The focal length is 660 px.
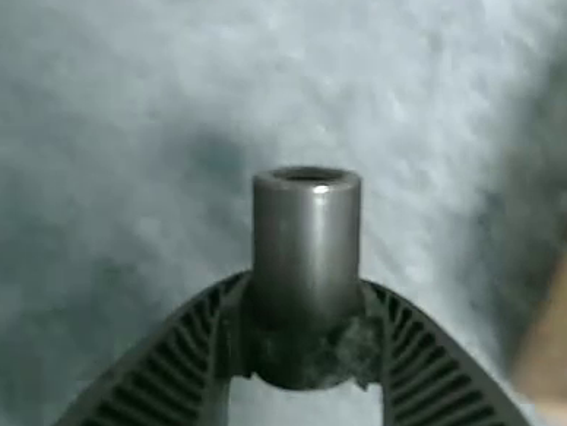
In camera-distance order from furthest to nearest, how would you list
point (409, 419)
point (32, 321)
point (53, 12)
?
point (53, 12) > point (32, 321) > point (409, 419)

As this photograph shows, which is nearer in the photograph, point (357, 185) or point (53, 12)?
point (357, 185)

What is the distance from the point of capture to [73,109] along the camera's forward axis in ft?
0.524

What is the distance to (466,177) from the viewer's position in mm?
163

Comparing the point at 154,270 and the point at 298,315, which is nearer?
the point at 298,315

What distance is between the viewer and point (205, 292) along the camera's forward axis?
0.116 m

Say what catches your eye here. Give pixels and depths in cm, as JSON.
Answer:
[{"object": "dark grey sleeve", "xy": [309, 237], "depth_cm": 10.0}]

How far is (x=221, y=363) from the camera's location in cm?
10.5

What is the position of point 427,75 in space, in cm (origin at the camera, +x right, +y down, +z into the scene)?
(3.8, -3.7, 17.1)

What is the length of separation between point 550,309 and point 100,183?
0.107 metres

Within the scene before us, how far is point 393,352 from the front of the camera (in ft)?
0.345

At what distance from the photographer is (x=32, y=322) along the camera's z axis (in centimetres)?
14.6

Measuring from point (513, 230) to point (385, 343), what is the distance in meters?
0.070

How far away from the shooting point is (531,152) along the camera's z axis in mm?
168

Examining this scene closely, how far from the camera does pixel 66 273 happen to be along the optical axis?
14.9 cm

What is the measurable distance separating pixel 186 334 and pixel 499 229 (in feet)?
0.290

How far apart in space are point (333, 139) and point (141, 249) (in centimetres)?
5.3

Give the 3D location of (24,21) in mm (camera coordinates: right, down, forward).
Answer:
(-63, -47, 165)
